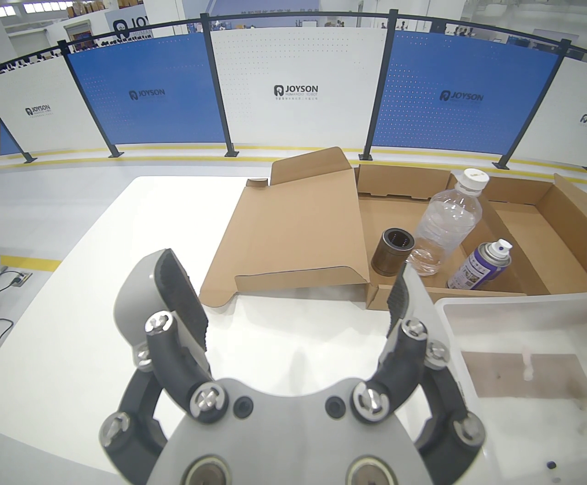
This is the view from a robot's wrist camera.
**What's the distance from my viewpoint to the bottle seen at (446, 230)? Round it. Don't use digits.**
thirty centimetres

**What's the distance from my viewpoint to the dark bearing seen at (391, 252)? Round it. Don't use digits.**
thirty-four centimetres

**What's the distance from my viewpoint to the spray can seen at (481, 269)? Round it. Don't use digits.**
twenty-nine centimetres

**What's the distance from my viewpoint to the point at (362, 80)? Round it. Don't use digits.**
one hundred eighty-eight centimetres

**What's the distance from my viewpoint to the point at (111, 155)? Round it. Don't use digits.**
two hundred sixty-two centimetres

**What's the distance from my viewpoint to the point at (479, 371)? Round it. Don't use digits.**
twenty-eight centimetres

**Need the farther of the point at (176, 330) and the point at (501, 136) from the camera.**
the point at (501, 136)

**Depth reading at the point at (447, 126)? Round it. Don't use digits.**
two hundred six centimetres

